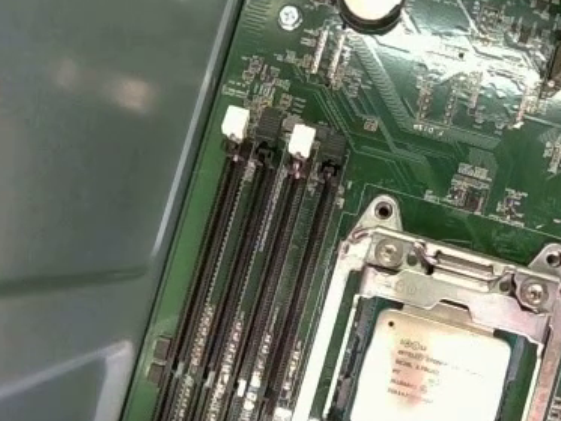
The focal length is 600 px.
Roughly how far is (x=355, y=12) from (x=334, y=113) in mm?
32

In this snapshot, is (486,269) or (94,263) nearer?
(94,263)

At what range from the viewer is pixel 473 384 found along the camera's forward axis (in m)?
0.17

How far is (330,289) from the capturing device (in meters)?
0.19

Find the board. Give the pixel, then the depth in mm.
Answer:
(457, 80), 188 mm

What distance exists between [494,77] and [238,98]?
0.271 ft

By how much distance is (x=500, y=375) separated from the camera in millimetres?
173

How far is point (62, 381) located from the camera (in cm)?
15.9

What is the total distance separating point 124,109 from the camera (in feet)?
0.47

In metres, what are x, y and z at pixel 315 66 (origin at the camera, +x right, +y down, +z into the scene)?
(0.011, -0.046, 0.194)

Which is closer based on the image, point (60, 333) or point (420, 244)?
point (60, 333)

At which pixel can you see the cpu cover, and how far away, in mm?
[457, 280], 178 mm

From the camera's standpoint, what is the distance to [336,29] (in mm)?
194

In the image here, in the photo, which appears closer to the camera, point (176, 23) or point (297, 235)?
point (176, 23)

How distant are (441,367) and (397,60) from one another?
0.10m

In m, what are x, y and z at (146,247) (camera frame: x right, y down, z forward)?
(-0.040, 0.011, 0.182)

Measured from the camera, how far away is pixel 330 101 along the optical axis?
19.3cm

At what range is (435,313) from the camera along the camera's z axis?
0.584ft

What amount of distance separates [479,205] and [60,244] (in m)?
0.12
